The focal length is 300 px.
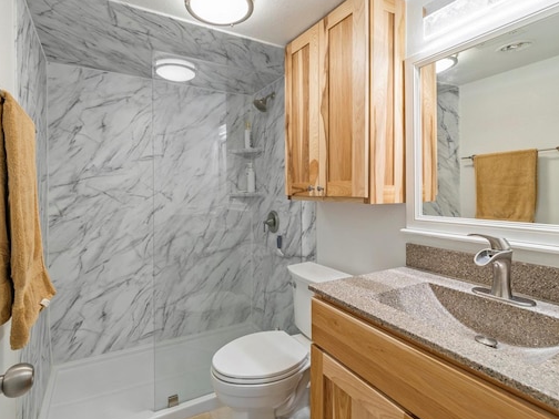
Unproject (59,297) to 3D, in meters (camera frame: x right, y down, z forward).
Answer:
(-1.67, 0.67, 2.18)

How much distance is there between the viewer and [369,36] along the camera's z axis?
1.34 meters

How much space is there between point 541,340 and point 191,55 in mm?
2229

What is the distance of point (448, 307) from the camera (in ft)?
3.73

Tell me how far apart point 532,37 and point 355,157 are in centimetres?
72

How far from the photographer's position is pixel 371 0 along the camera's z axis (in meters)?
1.33

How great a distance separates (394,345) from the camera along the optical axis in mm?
841

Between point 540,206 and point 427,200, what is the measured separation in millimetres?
402

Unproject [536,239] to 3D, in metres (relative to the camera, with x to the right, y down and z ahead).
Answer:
(0.87, 0.10, 1.07)

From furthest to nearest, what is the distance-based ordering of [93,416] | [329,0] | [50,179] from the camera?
1. [50,179]
2. [93,416]
3. [329,0]

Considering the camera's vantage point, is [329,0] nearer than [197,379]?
Yes

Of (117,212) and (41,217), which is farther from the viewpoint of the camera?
(117,212)

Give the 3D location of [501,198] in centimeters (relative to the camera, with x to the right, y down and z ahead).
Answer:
(83, -4, 117)

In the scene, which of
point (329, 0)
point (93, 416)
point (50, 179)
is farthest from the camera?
point (50, 179)

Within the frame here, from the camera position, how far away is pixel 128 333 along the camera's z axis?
7.90 feet

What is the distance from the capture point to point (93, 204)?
2.26 meters

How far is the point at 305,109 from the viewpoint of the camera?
1708 millimetres

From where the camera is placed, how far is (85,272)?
2.26 meters

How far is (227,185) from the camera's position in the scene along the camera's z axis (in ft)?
6.79

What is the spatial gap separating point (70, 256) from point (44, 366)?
2.42 feet

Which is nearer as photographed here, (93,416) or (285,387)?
(285,387)

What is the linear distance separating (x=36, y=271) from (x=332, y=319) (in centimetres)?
113

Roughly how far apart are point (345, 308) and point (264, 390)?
2.24 ft
